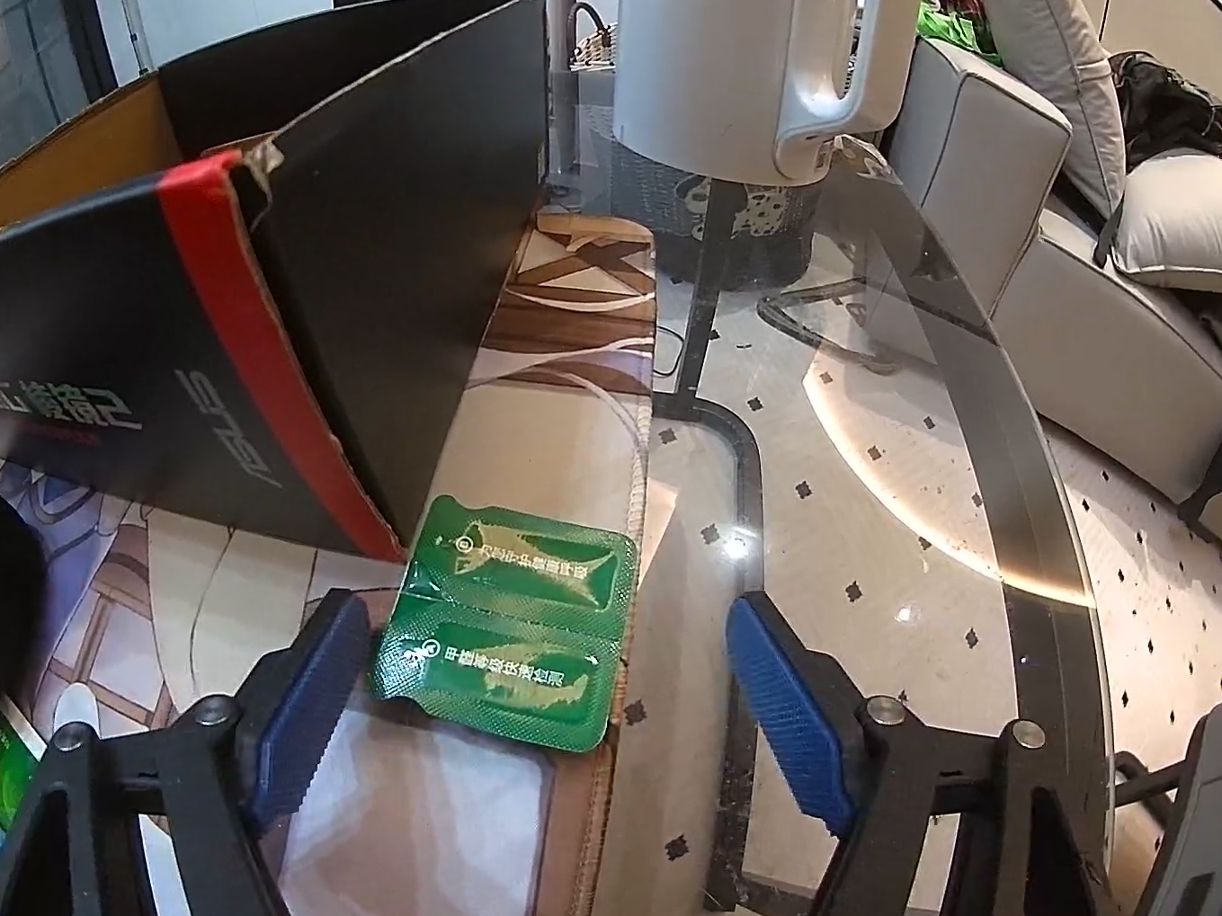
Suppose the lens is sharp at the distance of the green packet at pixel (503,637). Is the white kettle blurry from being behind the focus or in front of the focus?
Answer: Behind the focus
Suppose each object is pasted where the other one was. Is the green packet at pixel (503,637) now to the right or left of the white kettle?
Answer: Right
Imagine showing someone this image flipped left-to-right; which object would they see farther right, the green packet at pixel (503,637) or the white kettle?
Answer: The green packet
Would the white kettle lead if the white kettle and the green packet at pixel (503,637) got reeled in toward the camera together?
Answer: No
